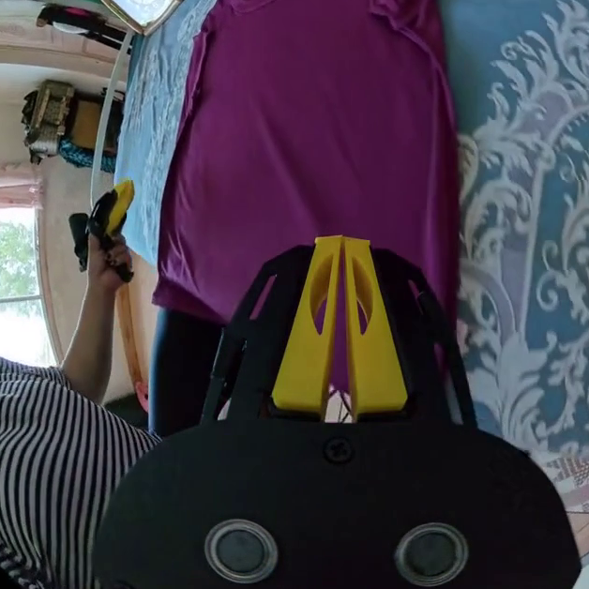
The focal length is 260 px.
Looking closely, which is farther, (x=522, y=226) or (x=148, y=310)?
(x=148, y=310)

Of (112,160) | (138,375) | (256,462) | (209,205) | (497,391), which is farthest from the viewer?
(138,375)

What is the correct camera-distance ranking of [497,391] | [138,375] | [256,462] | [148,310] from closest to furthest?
[256,462], [497,391], [148,310], [138,375]

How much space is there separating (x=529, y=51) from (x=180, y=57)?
3.583ft

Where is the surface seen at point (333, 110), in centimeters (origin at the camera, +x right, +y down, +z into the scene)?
(5.3, -28.6, 34.4)

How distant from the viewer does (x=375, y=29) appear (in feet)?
0.851

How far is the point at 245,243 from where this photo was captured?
0.527 meters

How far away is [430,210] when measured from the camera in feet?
0.886

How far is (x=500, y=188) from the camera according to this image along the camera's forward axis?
22.1 cm

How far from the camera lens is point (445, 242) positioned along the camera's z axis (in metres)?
0.270

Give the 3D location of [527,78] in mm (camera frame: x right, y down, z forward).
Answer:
(267, -245, 154)

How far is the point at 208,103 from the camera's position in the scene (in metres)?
0.578

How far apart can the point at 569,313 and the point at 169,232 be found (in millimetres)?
931

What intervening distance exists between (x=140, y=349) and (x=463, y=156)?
16.823ft

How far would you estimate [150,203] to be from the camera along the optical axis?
3.000ft

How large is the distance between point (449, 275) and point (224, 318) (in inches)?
20.03

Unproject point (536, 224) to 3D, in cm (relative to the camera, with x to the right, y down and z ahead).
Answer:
(26.2, -6.6, 20.1)

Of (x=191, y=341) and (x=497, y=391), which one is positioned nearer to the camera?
(x=497, y=391)

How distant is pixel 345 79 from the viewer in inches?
12.49

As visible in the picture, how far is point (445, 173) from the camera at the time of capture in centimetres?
25.0

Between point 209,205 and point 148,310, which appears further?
point 148,310

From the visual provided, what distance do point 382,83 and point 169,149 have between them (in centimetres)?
76.3

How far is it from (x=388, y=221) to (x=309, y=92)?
0.275 m
